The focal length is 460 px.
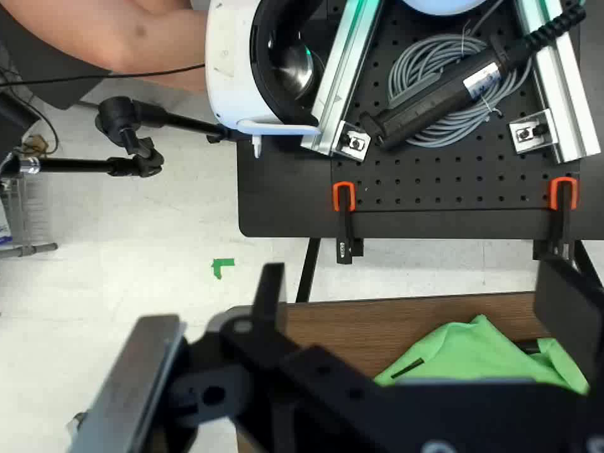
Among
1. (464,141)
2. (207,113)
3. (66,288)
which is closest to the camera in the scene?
(464,141)

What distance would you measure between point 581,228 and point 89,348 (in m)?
1.67

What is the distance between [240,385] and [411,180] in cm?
52.2

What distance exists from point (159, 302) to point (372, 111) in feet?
4.10

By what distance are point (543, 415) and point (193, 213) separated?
1.54 meters

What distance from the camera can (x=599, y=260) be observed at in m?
1.20

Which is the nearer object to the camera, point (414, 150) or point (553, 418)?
point (553, 418)

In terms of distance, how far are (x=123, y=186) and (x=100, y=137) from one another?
0.619 feet

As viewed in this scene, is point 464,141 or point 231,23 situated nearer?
point 231,23

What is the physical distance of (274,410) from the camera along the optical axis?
0.10 m

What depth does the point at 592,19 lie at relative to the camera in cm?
52.9

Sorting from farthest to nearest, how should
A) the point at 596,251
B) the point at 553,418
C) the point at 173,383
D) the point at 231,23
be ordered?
the point at 596,251, the point at 231,23, the point at 173,383, the point at 553,418

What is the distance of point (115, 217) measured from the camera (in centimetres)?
165.8

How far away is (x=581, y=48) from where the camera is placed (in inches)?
21.07

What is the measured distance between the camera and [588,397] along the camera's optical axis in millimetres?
78

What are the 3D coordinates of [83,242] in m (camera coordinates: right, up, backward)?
(-0.772, -0.057, -1.701)

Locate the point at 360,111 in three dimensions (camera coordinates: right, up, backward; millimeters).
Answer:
(77, 151, -604)

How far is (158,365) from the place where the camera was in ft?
0.33

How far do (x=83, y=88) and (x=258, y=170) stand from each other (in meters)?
0.68

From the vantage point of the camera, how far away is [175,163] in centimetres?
157.8

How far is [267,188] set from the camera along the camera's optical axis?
26.28 inches

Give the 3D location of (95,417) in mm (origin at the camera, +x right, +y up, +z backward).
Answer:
(-37, -35, -87)

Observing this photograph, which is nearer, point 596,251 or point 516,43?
point 516,43
